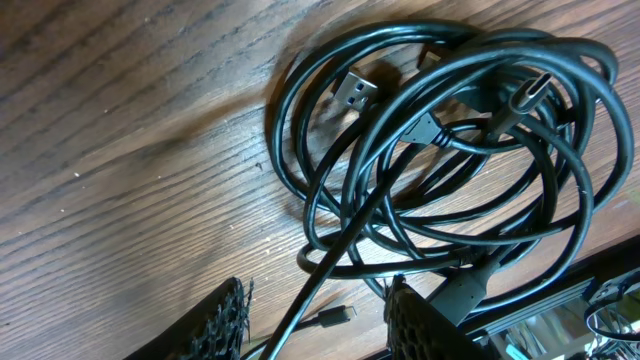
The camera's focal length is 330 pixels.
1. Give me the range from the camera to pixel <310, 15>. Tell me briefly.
0.099 meters from the camera.
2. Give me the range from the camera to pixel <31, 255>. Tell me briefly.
0.131 meters from the camera.
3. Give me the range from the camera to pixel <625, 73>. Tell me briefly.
0.161 meters from the camera.
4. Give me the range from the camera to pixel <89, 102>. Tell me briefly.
0.097 meters from the camera.
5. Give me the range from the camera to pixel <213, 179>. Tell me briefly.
0.132 meters from the camera.
